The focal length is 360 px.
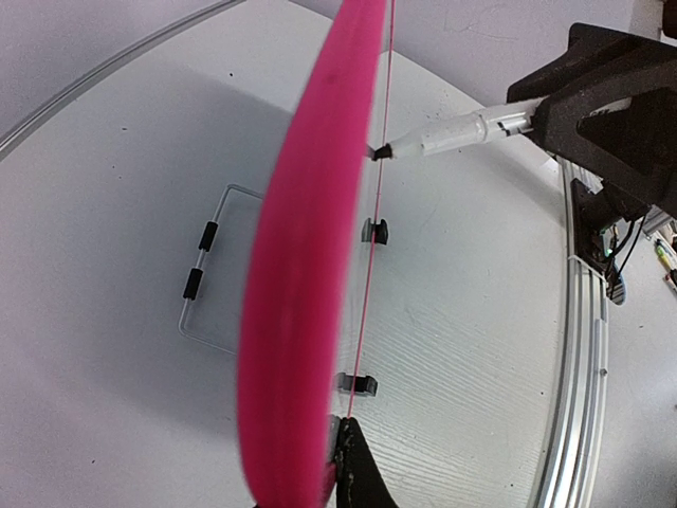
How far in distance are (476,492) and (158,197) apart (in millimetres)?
426

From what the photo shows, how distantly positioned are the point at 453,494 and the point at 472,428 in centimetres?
7.0

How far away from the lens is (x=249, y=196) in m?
0.35

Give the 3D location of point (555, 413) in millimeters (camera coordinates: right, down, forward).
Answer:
(271, 197, 341)

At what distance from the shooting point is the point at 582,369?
0.38m

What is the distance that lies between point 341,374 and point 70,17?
52.7 centimetres

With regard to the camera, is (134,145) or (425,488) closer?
(425,488)

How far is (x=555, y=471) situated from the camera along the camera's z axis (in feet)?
0.98

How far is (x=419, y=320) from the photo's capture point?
34.8 cm

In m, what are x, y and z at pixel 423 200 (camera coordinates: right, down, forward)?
(0.115, -0.058, 0.430)

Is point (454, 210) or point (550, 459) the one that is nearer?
point (550, 459)

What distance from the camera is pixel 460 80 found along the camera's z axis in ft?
2.06

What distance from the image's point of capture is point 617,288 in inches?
18.96

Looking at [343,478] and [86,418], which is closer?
[343,478]

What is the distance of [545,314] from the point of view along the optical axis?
40.9 cm

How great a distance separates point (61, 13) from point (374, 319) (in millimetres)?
525

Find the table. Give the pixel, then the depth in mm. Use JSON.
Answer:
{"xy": [476, 349], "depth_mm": 352}

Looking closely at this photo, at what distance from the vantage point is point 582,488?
293mm
